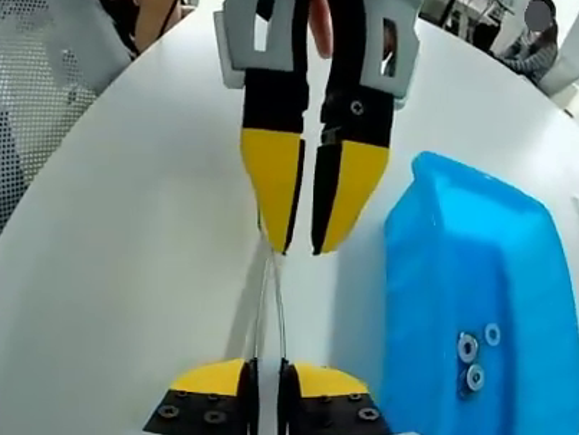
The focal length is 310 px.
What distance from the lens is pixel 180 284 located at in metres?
0.132

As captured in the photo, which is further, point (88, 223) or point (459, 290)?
point (459, 290)

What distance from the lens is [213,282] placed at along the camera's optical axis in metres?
0.137

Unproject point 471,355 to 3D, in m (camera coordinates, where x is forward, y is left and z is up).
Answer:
(0.134, -0.103, -0.075)

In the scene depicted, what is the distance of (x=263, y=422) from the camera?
10.7 cm

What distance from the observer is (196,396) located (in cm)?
7.6

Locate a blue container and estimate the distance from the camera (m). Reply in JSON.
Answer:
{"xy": [441, 236], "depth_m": 0.113}

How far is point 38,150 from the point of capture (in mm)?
163

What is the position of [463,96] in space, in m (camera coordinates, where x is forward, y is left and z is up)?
(0.325, -0.227, 0.157)

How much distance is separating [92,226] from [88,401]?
90mm

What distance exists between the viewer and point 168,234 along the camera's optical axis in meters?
0.145

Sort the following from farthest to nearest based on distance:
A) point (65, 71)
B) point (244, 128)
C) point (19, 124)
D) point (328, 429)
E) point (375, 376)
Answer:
point (65, 71) > point (19, 124) > point (375, 376) > point (244, 128) > point (328, 429)

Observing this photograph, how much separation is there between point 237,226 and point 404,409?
11.9cm

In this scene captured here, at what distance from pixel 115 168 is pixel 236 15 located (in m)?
0.118

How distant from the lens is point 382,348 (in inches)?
5.35

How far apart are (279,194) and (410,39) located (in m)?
0.085

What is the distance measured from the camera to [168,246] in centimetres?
14.1

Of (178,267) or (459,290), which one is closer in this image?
(178,267)
